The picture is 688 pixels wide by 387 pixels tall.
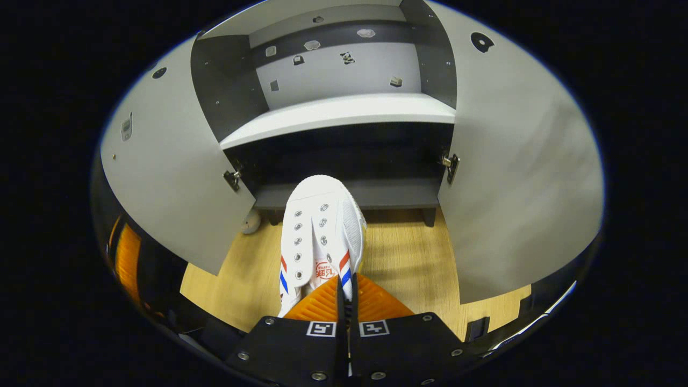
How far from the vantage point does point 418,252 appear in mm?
378

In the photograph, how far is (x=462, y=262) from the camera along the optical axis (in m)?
0.209

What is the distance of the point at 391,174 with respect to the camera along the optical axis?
1.374 feet

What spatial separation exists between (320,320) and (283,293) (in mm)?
69

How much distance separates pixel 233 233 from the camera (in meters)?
0.334

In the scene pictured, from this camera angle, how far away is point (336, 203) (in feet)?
0.516

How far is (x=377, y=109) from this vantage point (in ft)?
0.819

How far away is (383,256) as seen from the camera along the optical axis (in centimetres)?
39.0

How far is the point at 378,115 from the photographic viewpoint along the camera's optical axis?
0.751 feet

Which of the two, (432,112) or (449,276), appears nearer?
(432,112)

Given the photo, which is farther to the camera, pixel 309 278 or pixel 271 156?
pixel 271 156

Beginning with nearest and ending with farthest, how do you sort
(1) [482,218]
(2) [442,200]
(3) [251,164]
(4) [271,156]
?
(1) [482,218] → (2) [442,200] → (3) [251,164] → (4) [271,156]

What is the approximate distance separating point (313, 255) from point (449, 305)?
35.4 cm

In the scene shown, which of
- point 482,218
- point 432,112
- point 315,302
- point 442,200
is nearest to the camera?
point 315,302

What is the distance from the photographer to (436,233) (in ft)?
1.324

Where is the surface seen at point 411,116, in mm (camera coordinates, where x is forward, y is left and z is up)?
(221, -101, 140)

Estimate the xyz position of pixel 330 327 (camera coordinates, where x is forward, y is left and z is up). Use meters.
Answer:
(0.062, 0.008, -0.074)

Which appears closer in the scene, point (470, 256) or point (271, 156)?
point (470, 256)

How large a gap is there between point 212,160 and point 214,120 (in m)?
0.114

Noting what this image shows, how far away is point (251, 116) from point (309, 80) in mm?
219

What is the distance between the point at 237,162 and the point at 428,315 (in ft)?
1.563

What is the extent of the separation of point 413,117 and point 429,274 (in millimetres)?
370

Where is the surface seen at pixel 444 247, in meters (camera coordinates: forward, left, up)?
(0.369, -0.252, -0.144)
